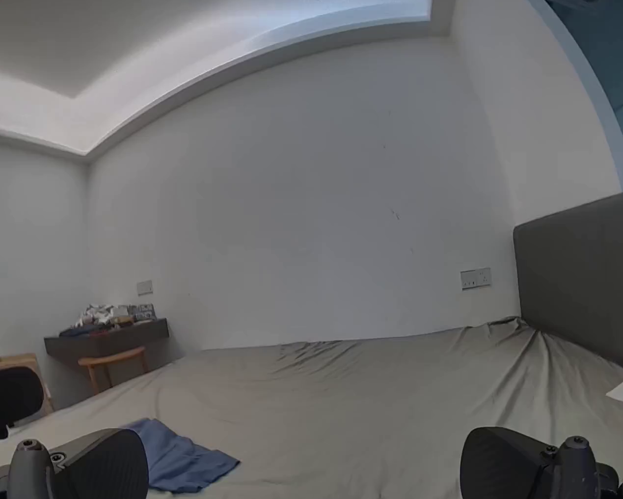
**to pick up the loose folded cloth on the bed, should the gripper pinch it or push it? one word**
Pinch

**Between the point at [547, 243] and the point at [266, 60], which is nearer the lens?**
The point at [266, 60] and the point at [547, 243] differ in depth, and the closer of them is the point at [547, 243].

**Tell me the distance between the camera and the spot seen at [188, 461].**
The distance from the camera to the spot seen at [188, 461] is 0.45 metres.

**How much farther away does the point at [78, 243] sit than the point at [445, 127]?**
Along the optical axis, the point at [78, 243] lies beyond the point at [445, 127] by 0.56 metres.

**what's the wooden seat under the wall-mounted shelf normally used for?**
It's used for sitting on.

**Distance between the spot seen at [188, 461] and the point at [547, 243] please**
The 3D distance between the spot seen at [188, 461] and the point at [547, 243] comes to 1.44 metres.

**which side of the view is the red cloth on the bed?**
Left side, but it's blue, not red

